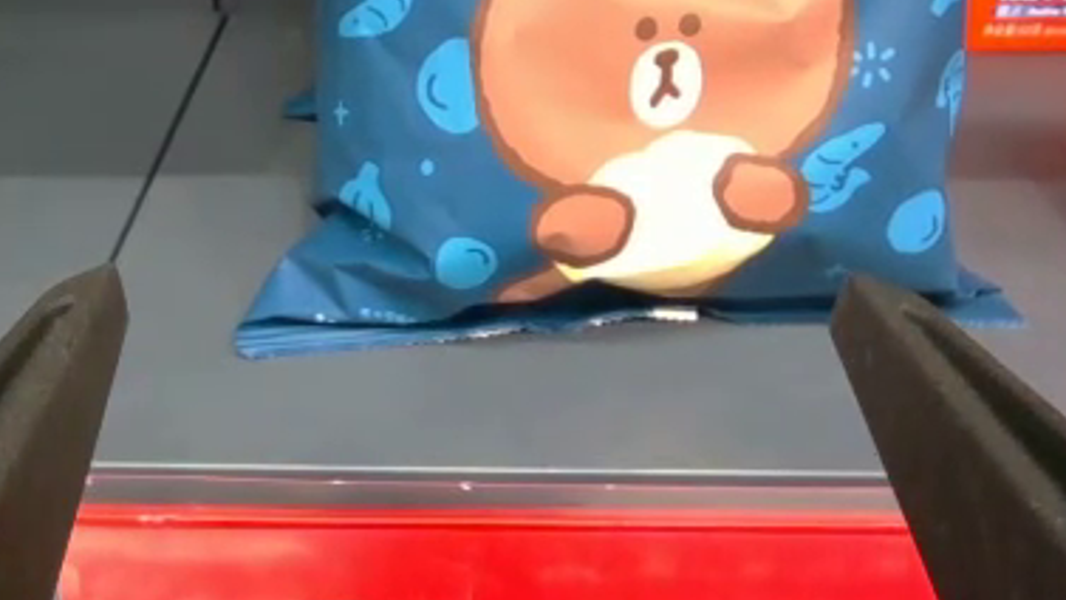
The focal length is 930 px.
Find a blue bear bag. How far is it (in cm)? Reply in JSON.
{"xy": [654, 75], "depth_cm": 20.9}
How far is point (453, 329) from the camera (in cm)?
25.3
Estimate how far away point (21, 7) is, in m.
0.458
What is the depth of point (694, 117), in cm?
21.3
